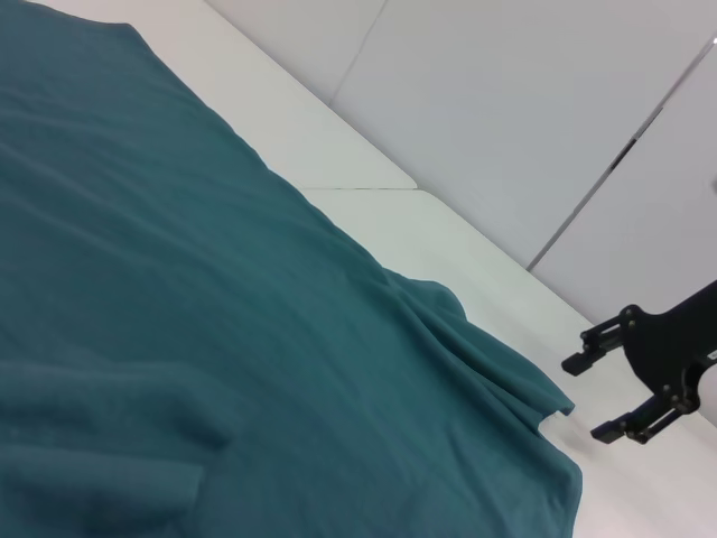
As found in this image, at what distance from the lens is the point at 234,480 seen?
32.5cm

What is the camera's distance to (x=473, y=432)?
18.58 inches

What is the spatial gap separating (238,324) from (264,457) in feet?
0.35

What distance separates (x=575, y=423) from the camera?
0.58 metres

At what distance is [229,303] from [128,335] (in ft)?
0.29

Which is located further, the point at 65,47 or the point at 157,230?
the point at 65,47

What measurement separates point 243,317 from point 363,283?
0.496 ft

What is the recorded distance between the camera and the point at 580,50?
2.609 feet

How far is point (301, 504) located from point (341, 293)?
226 millimetres

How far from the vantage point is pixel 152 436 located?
1.018 ft

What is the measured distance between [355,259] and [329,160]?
23.9 cm

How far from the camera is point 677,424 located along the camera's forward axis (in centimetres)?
70.4

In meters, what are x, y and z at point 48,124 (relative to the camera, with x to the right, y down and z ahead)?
(-0.223, -0.109, 0.509)

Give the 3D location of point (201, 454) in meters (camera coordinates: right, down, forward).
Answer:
(-0.071, 0.086, 0.323)

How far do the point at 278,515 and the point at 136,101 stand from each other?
0.44 meters

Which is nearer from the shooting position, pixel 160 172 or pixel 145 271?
pixel 145 271

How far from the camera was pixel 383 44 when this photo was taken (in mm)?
942

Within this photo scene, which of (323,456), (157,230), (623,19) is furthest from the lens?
(623,19)

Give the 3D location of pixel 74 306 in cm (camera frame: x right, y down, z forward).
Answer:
(-14.6, 1.8, 36.3)

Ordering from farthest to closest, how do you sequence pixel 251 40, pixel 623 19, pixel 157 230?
1. pixel 251 40
2. pixel 623 19
3. pixel 157 230

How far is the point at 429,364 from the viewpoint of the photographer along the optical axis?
0.52 meters

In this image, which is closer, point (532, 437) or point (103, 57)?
point (532, 437)

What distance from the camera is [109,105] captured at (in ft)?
1.94
